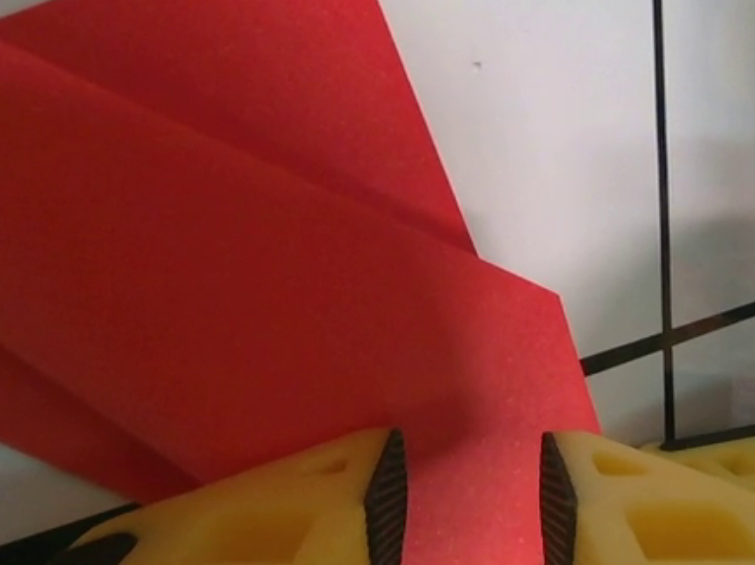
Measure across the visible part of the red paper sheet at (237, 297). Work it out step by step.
True size ≈ 3.5 cm
Endpoints: (161, 455), (296, 178)
Apparent size = sqrt((296 - 161)^2 + (455 - 178)^2) = 308 px
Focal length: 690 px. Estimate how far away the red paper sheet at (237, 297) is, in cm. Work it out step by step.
Depth = focal length * true size / apparent size = 690 * 3.5 / 308 = 7.8 cm
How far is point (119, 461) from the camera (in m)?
0.08
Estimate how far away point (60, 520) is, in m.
0.08
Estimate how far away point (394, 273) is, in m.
0.09
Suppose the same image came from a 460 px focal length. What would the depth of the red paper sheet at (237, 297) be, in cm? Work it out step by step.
Depth = focal length * true size / apparent size = 460 * 3.5 / 308 = 5.2 cm
